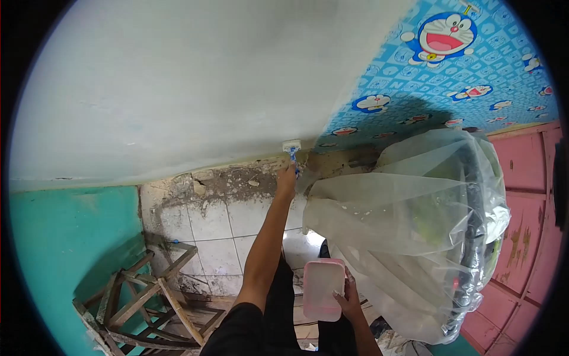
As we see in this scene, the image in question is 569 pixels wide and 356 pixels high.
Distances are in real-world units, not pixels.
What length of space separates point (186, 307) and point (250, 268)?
1.334m

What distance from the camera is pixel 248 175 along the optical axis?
109.5cm

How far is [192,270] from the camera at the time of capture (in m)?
1.119

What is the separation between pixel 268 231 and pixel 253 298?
0.182 metres

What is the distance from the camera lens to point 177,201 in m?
1.116

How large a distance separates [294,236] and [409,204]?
3.153 feet

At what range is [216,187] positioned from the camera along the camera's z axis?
43.17 inches

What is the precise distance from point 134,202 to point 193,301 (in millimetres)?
917

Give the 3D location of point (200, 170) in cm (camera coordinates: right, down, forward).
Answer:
(-57.3, -9.3, 108.1)

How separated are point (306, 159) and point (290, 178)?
1.771 ft

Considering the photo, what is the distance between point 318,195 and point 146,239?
1403 millimetres

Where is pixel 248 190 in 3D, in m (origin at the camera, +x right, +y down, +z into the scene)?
(-0.243, 0.034, 1.097)

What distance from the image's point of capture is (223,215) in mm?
1102

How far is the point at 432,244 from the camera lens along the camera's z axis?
18.7 cm

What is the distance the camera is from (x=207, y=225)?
1.109 meters

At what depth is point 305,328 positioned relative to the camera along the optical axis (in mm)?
1125

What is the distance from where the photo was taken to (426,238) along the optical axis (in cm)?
19.9

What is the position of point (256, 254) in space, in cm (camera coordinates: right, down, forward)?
(-8.1, 17.7, 43.2)
